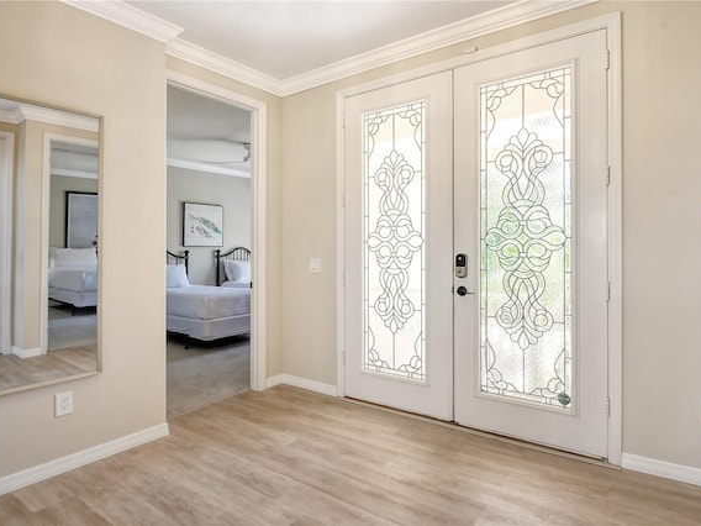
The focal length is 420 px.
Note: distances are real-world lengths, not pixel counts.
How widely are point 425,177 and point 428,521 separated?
2.09 m

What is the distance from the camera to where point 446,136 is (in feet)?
9.44

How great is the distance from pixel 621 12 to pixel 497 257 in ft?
4.89

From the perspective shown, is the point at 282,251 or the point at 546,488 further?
the point at 282,251

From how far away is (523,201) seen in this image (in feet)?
8.46

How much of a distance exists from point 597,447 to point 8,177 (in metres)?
3.53

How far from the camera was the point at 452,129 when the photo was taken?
285 cm

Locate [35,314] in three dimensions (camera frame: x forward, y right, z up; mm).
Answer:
(2384, -1737, -282)

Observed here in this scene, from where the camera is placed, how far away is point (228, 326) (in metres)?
5.34

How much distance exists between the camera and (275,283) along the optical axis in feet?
12.6

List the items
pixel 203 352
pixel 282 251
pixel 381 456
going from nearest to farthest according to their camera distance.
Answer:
pixel 381 456
pixel 282 251
pixel 203 352

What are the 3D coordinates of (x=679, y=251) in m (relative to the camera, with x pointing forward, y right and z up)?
(2.14, 1.70, 0.06)

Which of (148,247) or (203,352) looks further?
(203,352)

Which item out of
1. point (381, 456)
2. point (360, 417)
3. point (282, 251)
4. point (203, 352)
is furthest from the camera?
point (203, 352)

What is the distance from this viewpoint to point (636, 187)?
224cm

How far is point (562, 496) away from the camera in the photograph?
205 cm

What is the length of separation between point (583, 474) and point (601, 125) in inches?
75.2

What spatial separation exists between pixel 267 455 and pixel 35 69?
2472 mm

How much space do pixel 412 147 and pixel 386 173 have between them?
28cm

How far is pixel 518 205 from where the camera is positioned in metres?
2.60

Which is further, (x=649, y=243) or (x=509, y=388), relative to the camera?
(x=509, y=388)

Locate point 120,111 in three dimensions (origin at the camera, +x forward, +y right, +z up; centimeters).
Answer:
(263, -141, 93)

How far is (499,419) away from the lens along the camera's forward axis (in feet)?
8.82
